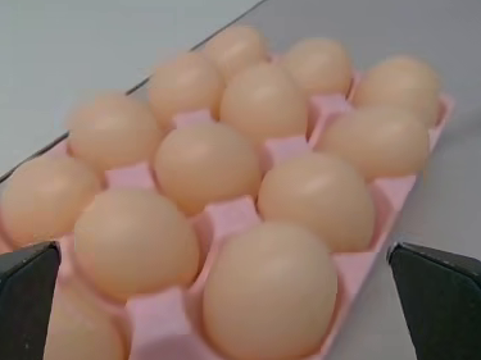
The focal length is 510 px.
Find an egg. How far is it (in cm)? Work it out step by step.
Location: (314, 192)
Endpoints: (268, 173), (374, 222)
Span in the image = sqrt((374 - 268)**2 + (222 - 173)**2) = 117 px
Real span ~ 3.9 cm
Depth = focal length * real span / span in the image = 510 * 3.9 / 117 = 17.0 cm
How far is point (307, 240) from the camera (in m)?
0.149
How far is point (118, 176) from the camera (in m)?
0.195
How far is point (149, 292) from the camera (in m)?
0.155
